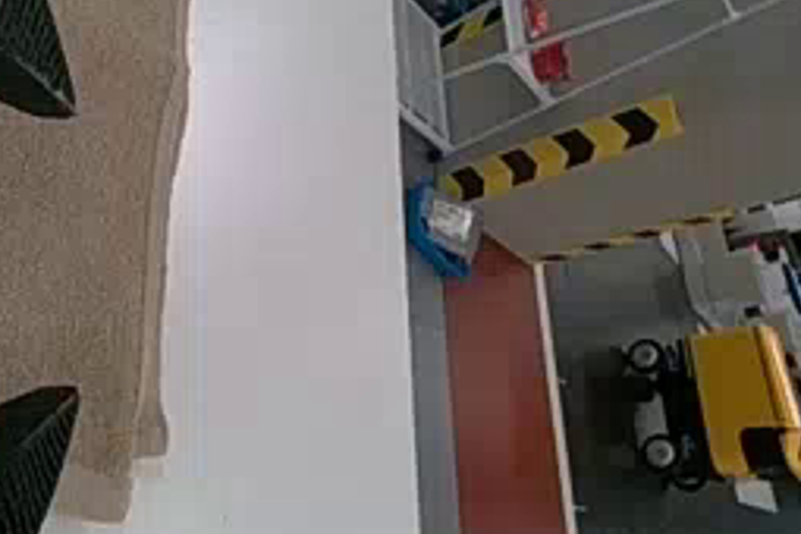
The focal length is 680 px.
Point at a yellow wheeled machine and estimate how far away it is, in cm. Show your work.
Pixel: (720, 425)
Edge pixels: (710, 334), (727, 478)
Span in pixels = √((727 - 710)² + (478 - 334)²) = 145 px
Real span ≈ 72.6 cm
Depth = focal length · real span / span in pixels = 680 · 72.6 / 145 = 340.5 cm
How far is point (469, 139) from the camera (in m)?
2.356
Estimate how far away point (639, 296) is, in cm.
454.3
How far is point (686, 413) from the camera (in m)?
3.692
